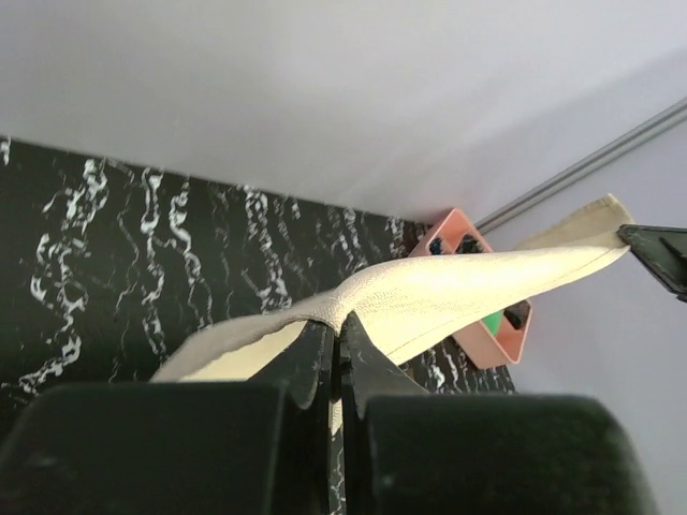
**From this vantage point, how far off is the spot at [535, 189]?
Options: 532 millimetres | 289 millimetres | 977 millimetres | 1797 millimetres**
977 millimetres

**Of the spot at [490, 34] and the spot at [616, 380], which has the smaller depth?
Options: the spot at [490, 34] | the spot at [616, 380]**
the spot at [490, 34]

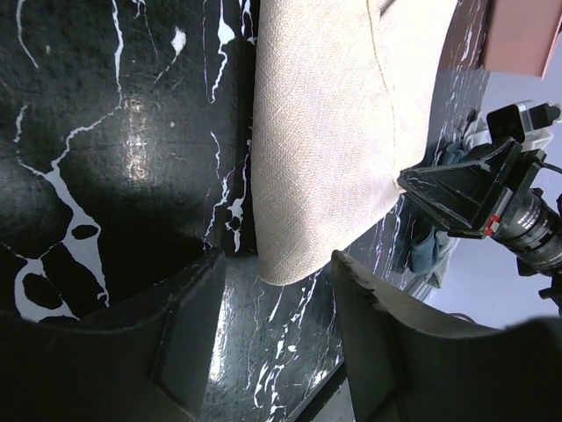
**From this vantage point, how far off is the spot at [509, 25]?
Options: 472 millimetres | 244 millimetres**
472 millimetres

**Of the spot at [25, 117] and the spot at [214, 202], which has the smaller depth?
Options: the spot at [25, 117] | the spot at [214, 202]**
the spot at [25, 117]

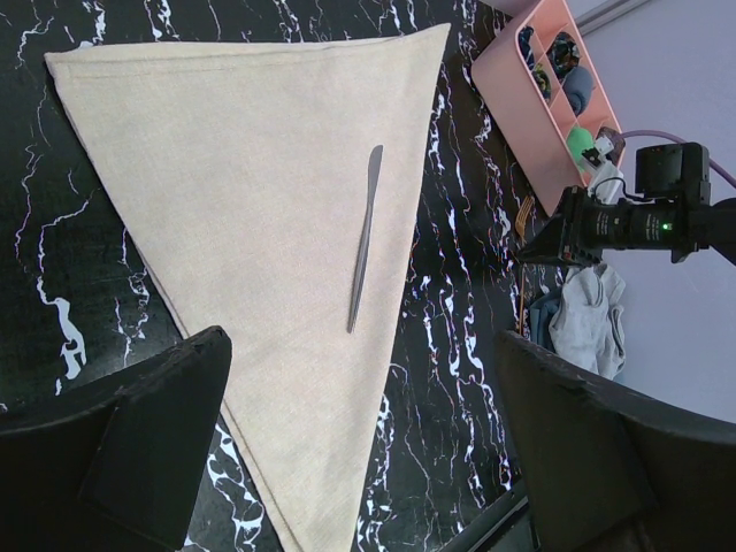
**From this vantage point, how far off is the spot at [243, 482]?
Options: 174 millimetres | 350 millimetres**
350 millimetres

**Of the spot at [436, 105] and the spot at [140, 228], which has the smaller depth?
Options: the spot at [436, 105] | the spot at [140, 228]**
the spot at [140, 228]

